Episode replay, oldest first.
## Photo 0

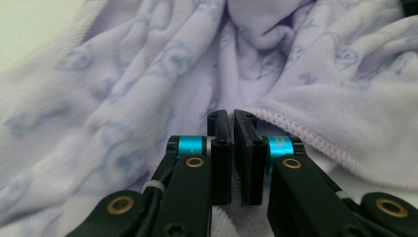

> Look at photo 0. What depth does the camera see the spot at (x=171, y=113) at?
119 mm.
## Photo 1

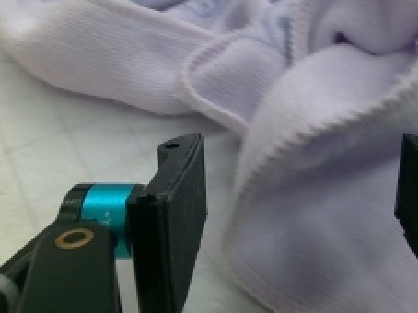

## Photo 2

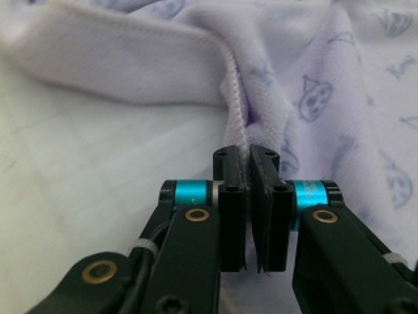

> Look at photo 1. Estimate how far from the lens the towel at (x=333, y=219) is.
The depth is 123 mm.
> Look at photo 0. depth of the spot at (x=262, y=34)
The camera is 146 mm from the spot at (x=262, y=34).
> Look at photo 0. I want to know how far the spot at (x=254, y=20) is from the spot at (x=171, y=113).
Around 89 mm.
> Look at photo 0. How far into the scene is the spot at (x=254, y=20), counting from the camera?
Somewhere near 149 mm.
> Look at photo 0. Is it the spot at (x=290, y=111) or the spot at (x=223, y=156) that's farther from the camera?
That's the spot at (x=290, y=111).
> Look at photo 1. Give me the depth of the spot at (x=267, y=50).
I'd say 138 mm.
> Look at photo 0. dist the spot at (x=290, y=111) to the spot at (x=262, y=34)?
About 69 mm, straight-line.
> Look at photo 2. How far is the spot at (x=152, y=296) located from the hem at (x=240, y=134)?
I get 67 mm.
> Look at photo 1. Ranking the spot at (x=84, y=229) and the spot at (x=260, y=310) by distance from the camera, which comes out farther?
The spot at (x=260, y=310) sits farther back.
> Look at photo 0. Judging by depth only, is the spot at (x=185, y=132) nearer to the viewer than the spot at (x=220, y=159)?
Nope.
